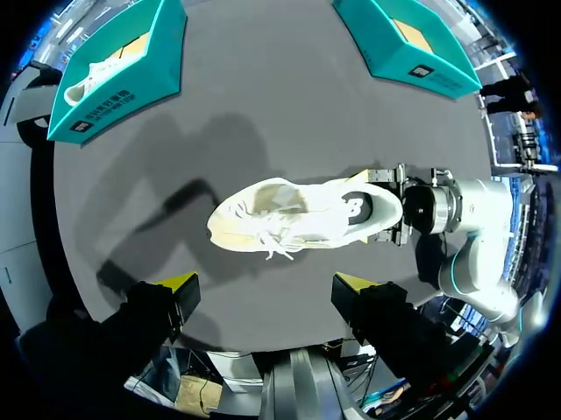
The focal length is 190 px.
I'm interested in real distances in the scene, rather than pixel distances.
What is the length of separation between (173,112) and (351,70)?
377 millimetres

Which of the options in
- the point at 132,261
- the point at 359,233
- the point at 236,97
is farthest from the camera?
the point at 132,261

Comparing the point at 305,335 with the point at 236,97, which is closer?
the point at 236,97

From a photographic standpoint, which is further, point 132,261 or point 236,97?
point 132,261

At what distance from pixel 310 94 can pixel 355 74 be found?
124 millimetres

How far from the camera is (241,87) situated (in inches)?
11.32

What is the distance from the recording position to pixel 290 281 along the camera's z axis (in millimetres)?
339

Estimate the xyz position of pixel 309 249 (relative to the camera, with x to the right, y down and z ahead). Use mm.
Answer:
(65, 74, 332)

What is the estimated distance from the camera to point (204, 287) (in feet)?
1.10

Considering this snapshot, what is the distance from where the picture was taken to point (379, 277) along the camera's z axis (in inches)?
13.62

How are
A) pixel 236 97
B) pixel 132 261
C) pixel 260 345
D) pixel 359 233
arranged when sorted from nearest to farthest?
pixel 359 233
pixel 236 97
pixel 132 261
pixel 260 345

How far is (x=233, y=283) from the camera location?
1.102 ft

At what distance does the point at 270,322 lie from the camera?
1.151 ft

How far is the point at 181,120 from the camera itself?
0.29 m

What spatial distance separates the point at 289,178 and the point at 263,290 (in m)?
0.22

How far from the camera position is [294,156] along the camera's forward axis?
309mm

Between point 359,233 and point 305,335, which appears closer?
point 359,233

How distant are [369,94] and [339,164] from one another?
0.578ft

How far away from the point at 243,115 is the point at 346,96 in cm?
20.3

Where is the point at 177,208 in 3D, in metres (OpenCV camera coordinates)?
(-0.182, -0.002, 0.314)

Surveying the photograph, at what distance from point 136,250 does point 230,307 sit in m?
0.25

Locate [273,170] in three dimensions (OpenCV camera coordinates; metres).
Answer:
(-0.001, -0.067, 0.311)

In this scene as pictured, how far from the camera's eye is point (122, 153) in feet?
0.96
